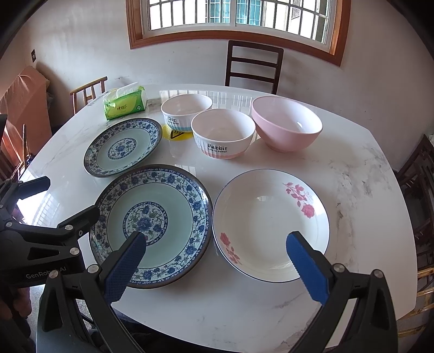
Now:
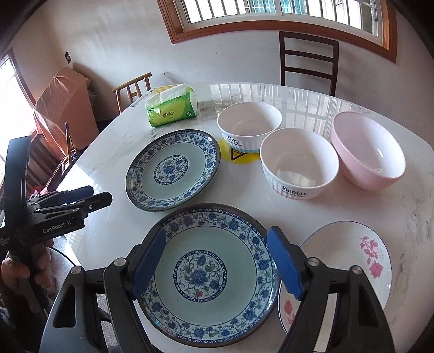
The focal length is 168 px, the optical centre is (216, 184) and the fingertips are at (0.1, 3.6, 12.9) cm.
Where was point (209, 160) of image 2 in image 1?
[153, 138]
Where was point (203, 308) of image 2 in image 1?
[149, 250]
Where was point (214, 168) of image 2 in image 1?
[156, 142]
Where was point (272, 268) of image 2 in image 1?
[204, 206]
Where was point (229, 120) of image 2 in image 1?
[170, 108]
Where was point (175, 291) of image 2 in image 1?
[124, 239]
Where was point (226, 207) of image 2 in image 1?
[164, 165]
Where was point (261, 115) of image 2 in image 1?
[197, 104]
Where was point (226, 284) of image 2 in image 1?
[167, 226]
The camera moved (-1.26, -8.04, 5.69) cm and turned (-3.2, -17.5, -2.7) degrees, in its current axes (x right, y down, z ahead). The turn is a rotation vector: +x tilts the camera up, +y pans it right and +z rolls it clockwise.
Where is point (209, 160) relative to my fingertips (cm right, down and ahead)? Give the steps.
Same point in image 1: (153, 138)
Lens distortion: too large to triangulate
Depth ≈ 29.9 cm
Right of the camera ≈ -1.1 cm
Down from the camera ≈ -4.4 cm
From the fingertips = (right, down, depth) - fingertips = (-1.1, -4.4, 29.9) - (0.1, 3.6, 12.9) = (-1.2, -8.0, 17.0) cm
Is that point where the fingertips would close? no
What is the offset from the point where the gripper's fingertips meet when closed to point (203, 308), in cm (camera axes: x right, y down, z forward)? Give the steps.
Same point in image 1: (149, 250)
Lens distortion: too large to triangulate
Depth ≈ 16.9 cm
Right of the camera ≈ -1.5 cm
Down from the camera ≈ 15.6 cm
From the fingertips = (right, down, depth) - fingertips = (-1.5, 15.6, 16.9) - (0.1, 3.6, 12.9) = (-1.6, 12.0, 4.0) cm
Is that point where the fingertips would close? no
